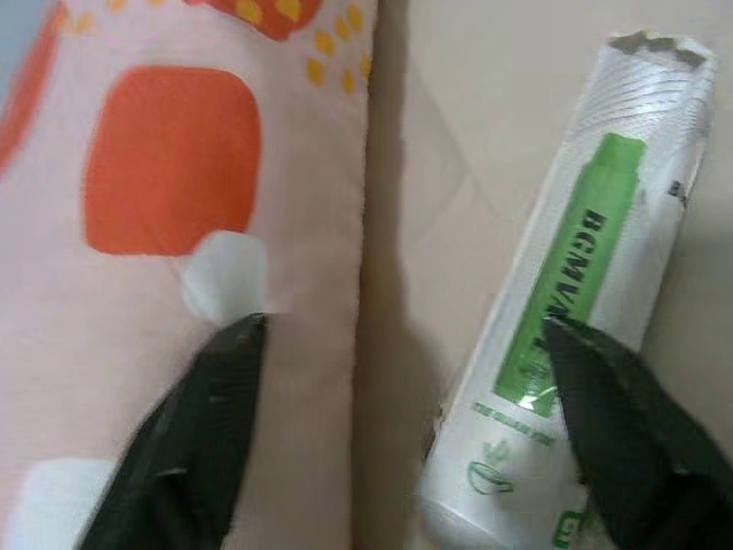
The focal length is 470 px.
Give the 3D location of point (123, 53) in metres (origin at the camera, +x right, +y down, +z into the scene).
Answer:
(-0.066, -0.058, 0.124)

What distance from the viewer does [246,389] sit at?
8.9 cm

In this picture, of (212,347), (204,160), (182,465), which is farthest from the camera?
(204,160)

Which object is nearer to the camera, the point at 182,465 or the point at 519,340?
the point at 182,465

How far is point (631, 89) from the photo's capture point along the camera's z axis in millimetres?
133

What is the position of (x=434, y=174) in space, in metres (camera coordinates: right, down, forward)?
(0.025, -0.036, 0.178)

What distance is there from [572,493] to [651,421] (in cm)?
4.1

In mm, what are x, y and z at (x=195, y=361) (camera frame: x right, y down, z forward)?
(-32, 17, 84)

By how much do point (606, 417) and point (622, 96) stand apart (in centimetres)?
9.7

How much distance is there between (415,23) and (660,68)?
11.7cm

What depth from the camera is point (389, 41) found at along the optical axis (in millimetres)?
212

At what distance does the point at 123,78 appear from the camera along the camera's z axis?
11.9cm

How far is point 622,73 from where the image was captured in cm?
13.6

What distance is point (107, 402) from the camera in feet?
0.30

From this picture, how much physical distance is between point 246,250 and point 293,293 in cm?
1.7

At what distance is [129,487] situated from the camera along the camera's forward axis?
64 mm

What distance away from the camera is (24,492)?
85mm

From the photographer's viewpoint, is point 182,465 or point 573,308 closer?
point 182,465

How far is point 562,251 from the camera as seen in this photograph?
0.12 meters

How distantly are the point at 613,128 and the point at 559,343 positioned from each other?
2.74 inches

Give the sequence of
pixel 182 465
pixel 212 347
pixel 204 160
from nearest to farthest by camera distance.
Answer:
pixel 182 465
pixel 212 347
pixel 204 160

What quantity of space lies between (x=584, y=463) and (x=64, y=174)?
5.17 inches

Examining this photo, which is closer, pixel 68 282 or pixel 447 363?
pixel 68 282
